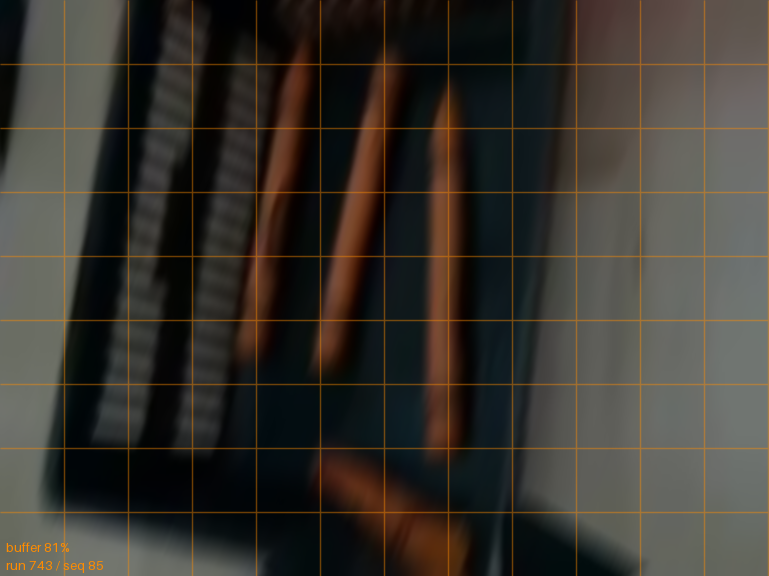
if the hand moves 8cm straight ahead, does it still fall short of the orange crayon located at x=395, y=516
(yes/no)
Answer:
No.
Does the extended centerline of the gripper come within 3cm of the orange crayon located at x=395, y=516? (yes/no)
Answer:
Yes.
